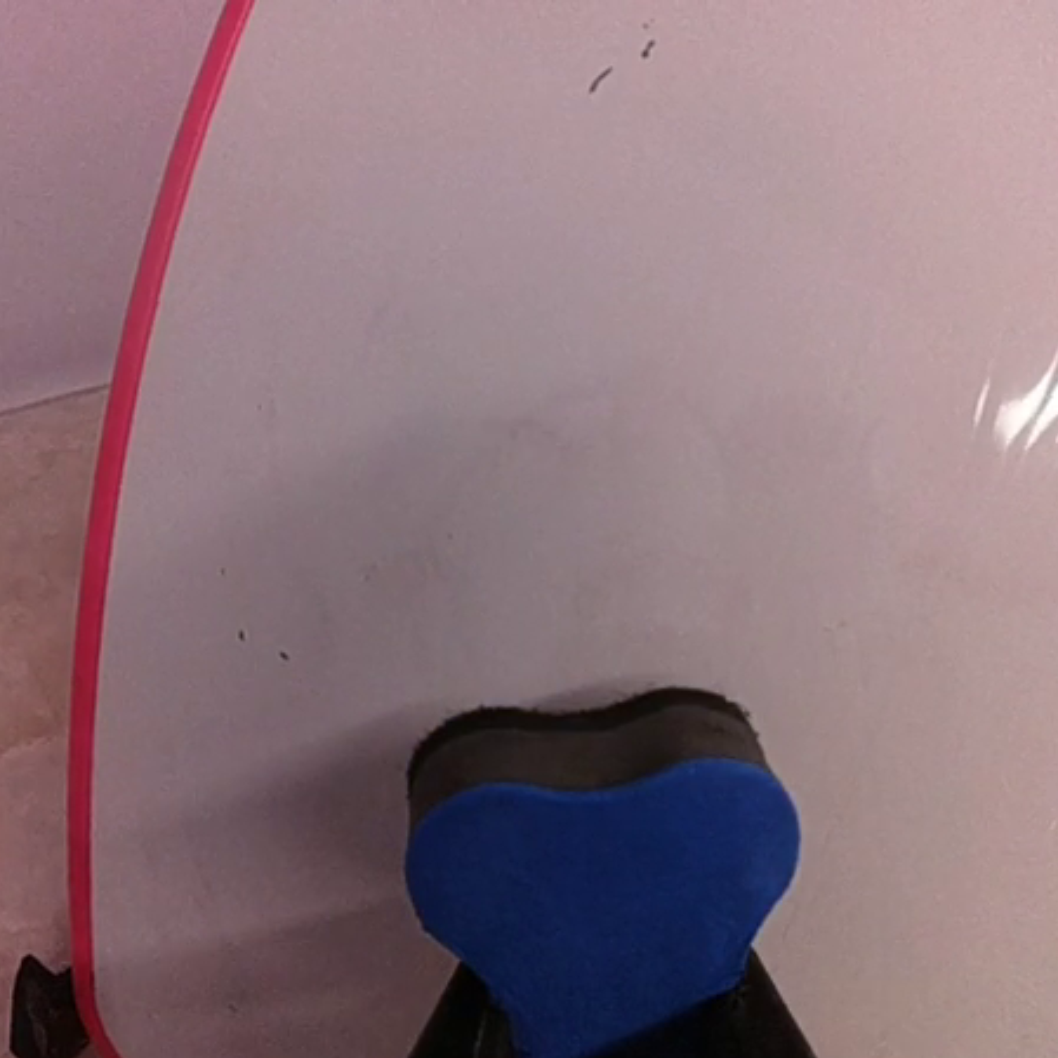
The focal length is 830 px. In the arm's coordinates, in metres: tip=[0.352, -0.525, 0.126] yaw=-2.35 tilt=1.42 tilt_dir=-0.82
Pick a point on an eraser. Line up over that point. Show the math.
Eraser: pixel (599, 908)
Where the gripper would land: (605, 978)
Gap right in the picture ≈ -0.004 m
Gap up in the picture ≈ 0.001 m
Picture right, in the arm's axes = (cos(yaw), sin(yaw)) = (cos(-2.35), sin(-2.35)) = (-0.703, -0.711)
Picture up, in the arm's axes = (-sin(yaw), cos(yaw)) = (0.711, -0.703)
Move = gap right * picture right + gap up * picture up = -0.004 * (-0.703, -0.711) + 0.001 * (0.711, -0.703) = (0.004, 0.002) m
Target = tip + move = (0.352, -0.525) + (0.004, 0.002) = (0.356, -0.523) m
Distance to move = sqrt(0.004^2 + 0.002^2) = 0.004 m
Lined up before moving (within 0.02 m)? 0.004 < 0.02, so yes
